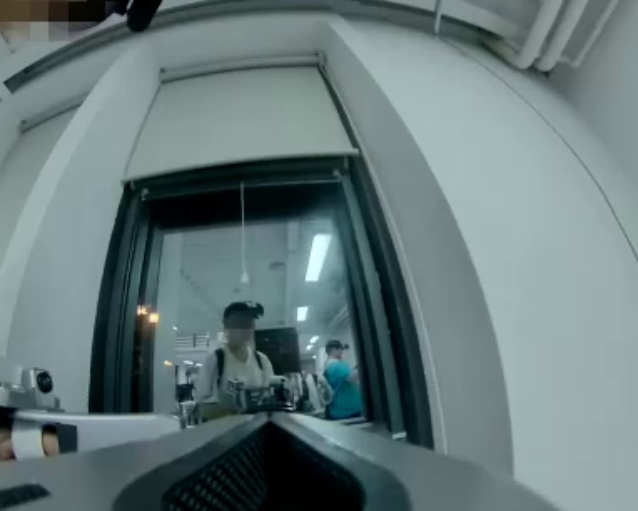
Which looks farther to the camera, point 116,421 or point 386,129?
point 386,129

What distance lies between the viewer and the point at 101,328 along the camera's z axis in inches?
17.88

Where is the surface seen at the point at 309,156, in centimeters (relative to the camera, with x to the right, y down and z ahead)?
(-2.2, -30.0, 75.1)

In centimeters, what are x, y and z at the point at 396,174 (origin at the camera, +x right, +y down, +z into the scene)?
(18.9, -19.5, 60.6)

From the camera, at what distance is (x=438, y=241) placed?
0.47 meters

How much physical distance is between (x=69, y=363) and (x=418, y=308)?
2.499 feet

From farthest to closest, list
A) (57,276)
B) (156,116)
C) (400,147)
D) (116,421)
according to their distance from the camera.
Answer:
(156,116) > (400,147) > (57,276) > (116,421)

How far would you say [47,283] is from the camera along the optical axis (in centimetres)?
31.3

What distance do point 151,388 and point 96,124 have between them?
2.533 ft

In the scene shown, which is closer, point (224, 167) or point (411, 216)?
point (411, 216)

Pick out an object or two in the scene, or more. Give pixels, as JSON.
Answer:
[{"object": "person", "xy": [237, 353]}]

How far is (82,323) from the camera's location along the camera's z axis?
0.40 m

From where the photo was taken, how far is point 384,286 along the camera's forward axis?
2.027 feet

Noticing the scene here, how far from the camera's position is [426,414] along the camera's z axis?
1.522ft

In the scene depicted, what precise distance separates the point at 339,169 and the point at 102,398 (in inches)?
36.05

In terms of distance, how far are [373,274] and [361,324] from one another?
138 millimetres

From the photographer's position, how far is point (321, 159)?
2.537 feet

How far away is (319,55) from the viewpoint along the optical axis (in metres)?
1.04
